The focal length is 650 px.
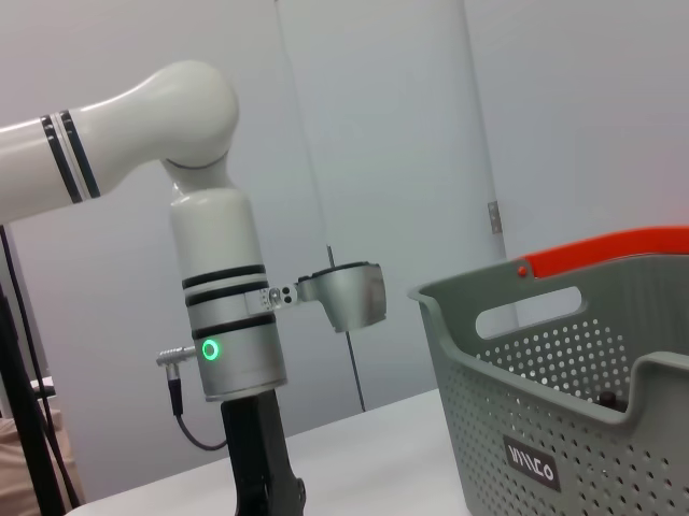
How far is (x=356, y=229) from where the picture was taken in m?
0.939

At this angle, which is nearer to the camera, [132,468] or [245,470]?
[245,470]

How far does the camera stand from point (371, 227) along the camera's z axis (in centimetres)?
94.1

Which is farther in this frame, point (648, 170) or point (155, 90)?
point (648, 170)

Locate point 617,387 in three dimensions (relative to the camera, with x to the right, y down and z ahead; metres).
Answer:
(0.250, 0.120, 0.619)

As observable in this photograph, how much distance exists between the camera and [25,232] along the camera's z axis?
2.916ft

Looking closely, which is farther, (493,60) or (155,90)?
(493,60)

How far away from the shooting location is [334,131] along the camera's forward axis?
0.921 m

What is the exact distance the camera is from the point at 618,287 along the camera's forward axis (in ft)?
2.007

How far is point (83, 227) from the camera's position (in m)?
0.894

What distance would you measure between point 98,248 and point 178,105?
0.520 meters

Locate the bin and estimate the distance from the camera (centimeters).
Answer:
(582, 429), 34.8 centimeters

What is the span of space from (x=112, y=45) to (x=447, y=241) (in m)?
0.531

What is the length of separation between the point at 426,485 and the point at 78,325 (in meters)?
0.539

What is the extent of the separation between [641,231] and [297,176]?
47.8 centimetres

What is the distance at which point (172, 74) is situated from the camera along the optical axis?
446mm

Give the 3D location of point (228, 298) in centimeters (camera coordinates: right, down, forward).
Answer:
(-8.8, 2.8, 46.8)

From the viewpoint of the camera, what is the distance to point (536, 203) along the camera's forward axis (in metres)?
0.837
